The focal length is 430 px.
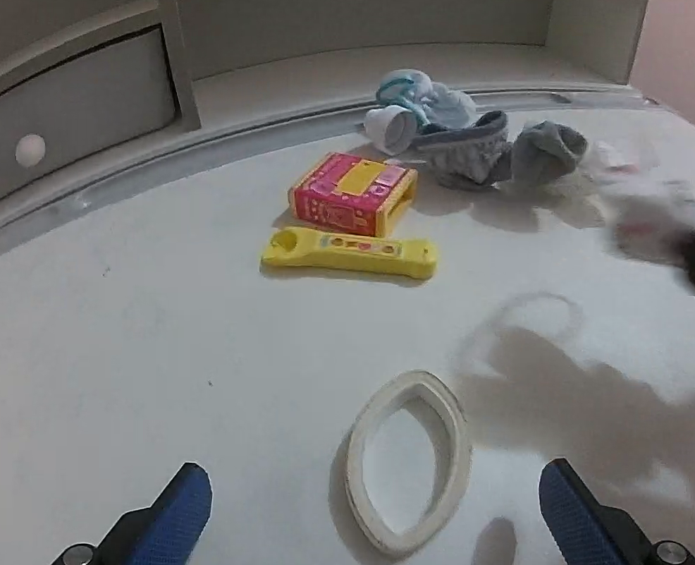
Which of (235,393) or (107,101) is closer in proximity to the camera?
(235,393)

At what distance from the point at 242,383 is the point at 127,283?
8.9cm

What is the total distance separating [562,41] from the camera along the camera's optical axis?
1.587 feet

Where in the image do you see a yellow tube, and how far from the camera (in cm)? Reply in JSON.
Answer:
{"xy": [348, 253], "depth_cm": 18.5}

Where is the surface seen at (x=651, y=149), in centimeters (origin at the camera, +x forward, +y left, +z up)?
(29.8, -25.9, 12.8)

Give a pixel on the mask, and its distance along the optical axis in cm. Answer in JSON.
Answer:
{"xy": [644, 221], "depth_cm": 10.9}

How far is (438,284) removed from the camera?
186 mm

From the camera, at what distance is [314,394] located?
150 millimetres

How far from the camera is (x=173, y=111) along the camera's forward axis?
0.306 metres

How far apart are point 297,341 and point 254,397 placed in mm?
28

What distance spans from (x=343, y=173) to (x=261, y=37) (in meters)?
0.287

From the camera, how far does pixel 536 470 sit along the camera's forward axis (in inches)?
4.96

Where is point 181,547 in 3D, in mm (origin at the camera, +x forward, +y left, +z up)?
(86, 42, -63)

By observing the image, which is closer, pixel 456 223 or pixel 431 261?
pixel 431 261

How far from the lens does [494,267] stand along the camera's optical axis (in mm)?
192

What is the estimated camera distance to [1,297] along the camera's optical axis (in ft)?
0.645

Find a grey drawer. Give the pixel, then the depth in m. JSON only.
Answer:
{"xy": [38, 130], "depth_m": 0.255}

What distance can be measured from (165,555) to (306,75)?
395 mm

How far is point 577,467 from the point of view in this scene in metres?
0.125

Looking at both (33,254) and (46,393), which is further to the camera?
(33,254)

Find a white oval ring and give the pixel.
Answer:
(411,461)

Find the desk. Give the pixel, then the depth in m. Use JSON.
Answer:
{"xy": [87, 384], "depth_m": 0.155}
